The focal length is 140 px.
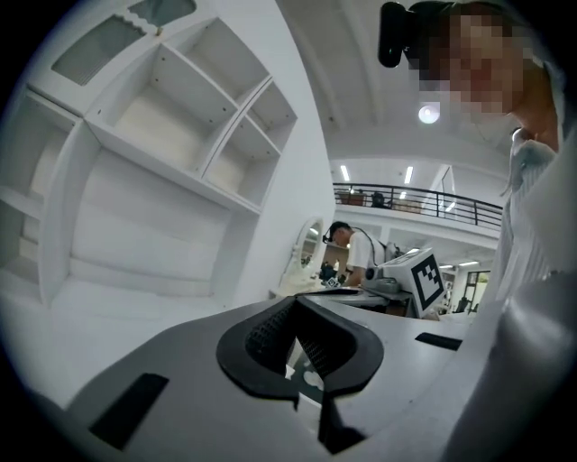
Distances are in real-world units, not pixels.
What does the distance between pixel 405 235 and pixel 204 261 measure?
12.321 feet

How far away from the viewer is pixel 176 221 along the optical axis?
507 mm

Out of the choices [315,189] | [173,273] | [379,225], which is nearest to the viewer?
[173,273]

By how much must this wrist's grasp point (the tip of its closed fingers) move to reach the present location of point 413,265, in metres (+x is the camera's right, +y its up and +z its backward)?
(0.145, 0.009, -0.026)

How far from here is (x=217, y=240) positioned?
69.4cm

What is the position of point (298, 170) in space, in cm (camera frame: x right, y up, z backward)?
(6.5, 54.7, -118.0)

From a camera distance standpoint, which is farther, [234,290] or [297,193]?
[297,193]

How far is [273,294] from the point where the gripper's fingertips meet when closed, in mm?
1162

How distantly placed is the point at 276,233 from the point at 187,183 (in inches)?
28.98

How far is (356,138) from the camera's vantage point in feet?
12.19

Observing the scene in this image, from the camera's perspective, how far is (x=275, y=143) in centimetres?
69.6

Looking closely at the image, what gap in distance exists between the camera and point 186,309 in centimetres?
45.1

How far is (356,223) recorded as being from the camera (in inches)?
134.17

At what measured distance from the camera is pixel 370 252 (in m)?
0.88

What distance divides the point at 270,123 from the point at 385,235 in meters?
3.36

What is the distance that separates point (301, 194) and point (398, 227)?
289.1cm

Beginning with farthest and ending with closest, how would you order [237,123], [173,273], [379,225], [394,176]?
[394,176] → [379,225] → [173,273] → [237,123]

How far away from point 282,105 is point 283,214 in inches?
30.05

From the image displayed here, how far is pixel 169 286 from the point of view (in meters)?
0.48

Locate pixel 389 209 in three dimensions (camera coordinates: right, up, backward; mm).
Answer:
(2626, 546, -3180)

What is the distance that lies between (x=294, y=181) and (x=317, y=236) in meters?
0.84

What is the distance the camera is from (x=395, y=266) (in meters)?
0.15

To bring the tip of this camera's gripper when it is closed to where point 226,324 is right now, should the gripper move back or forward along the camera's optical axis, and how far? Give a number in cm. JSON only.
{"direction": "back", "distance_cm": 4.9}

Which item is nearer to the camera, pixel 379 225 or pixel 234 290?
pixel 234 290

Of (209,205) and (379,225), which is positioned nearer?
(209,205)

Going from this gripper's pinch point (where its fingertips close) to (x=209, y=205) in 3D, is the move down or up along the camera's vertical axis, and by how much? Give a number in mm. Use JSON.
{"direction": "up", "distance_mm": 180}

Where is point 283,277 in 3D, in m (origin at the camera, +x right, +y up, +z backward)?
(-0.077, -0.449, -1.252)
